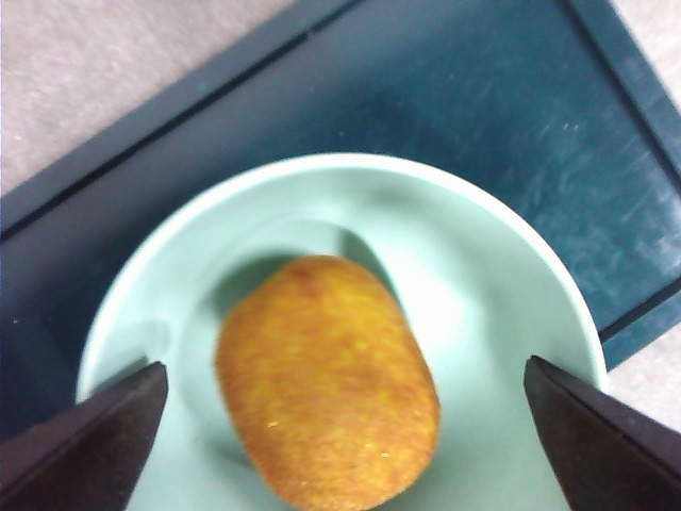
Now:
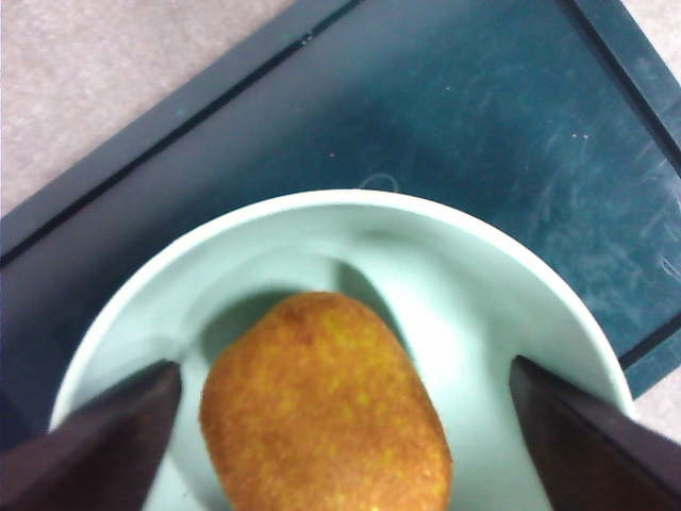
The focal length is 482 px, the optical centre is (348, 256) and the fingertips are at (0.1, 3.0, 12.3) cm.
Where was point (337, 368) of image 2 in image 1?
[339, 319]
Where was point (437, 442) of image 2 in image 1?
[427, 387]
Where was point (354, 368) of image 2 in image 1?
[354, 319]
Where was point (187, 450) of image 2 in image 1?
[200, 396]
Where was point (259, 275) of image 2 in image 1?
[267, 239]
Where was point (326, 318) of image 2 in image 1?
[329, 275]
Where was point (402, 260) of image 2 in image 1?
[403, 227]
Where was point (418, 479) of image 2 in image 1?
[409, 419]
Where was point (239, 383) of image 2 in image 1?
[252, 330]
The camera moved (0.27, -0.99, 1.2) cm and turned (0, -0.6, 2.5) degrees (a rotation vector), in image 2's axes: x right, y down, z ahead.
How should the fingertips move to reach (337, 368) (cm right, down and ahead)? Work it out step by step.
In image 1: (339, 319)
Lens distortion: small
Without the rotation = (339, 319) rotated by (0, 0.6, -2.5) degrees = (347, 319)
Parallax in y = 319 - 368 = -49 px
Pixels from centre = 319 - 256 = 63 px
Depth = (focal length * move down - pixels from centre * move ahead) / parallax = (482 * (-0.99) - 63 * 1.2) / (-49) = (-477.18 - 75.6) / (-49) = -552.78 / (-49) = 11.3 cm
Right of the camera = (x - centre x) * depth / focal length = (337 - 348) * 11.3 / 482 = -0.3 cm
Down from the camera = (y - centre y) * depth / focal length = (368 - 256) * 11.3 / 482 = 2.6 cm
Offset = (right, down, depth) - fingertips = (-0.3, 2.6, 11.3) - (0.1, 3.0, 12.3) = (-0.4, -0.4, -1.0) cm
Would closing now pinch that exact spot? yes
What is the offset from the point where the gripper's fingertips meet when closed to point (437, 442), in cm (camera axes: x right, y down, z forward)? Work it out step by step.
In image 1: (427, 387)
Lens distortion: small
Without the rotation = (427, 387) rotated by (0, 0.6, -2.5) degrees = (438, 384)
Parallax in y = 384 - 442 = -58 px
Pixels from centre = 384 - 256 = 128 px
Depth = (focal length * move down - pixels from centre * move ahead) / parallax = (482 * (-0.99) - 128 * 1.2) / (-58) = (-477.18 - 153.6) / (-58) = -630.78 / (-58) = 10.9 cm
Right of the camera = (x - centre x) * depth / focal length = (437 - 348) * 10.9 / 482 = 2.0 cm
Down from the camera = (y - centre y) * depth / focal length = (442 - 256) * 10.9 / 482 = 4.2 cm
Offset = (right, down, depth) - fingertips = (2.0, 4.2, 10.9) - (0.1, 3.0, 12.3) = (1.9, 1.2, -1.4) cm
Would closing now pinch that exact spot? yes
